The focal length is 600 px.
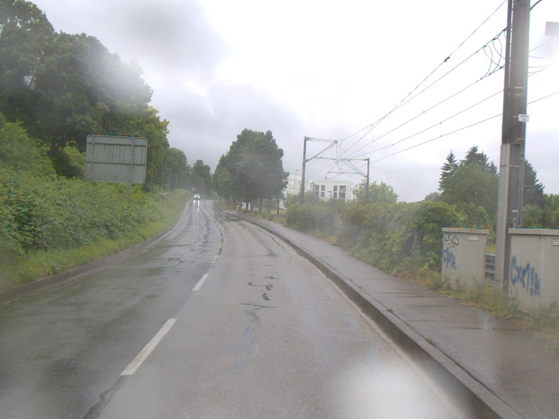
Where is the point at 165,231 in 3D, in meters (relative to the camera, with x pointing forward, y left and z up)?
(33.50, 6.31, -1.17)

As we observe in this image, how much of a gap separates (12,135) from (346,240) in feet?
74.2

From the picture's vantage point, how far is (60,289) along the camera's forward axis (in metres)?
13.1

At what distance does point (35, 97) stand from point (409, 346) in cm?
4203

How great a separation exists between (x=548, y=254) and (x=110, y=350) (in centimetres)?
544

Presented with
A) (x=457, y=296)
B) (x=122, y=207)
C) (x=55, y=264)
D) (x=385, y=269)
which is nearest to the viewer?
(x=457, y=296)

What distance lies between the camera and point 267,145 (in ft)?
248

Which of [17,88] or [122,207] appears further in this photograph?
[17,88]

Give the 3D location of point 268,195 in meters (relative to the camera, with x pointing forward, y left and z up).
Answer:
(78.85, 1.40, 1.75)

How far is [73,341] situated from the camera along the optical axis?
7.04m

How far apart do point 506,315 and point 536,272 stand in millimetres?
884

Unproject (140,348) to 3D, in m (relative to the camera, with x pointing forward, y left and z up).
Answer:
(6.81, 1.56, -1.49)

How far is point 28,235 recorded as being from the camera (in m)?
13.0

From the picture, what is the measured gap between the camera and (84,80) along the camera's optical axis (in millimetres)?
42789

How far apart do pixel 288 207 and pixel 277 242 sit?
17.6 metres

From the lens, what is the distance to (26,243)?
13.7 metres

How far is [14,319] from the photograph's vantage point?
1105 cm

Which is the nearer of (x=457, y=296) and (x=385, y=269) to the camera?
(x=457, y=296)

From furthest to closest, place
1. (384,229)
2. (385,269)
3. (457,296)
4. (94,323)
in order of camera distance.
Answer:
(384,229) > (385,269) > (457,296) > (94,323)

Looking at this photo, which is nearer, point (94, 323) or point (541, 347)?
point (541, 347)

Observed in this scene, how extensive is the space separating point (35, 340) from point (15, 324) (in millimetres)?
4579

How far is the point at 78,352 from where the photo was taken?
6.59 meters

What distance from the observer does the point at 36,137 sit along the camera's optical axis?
141 feet
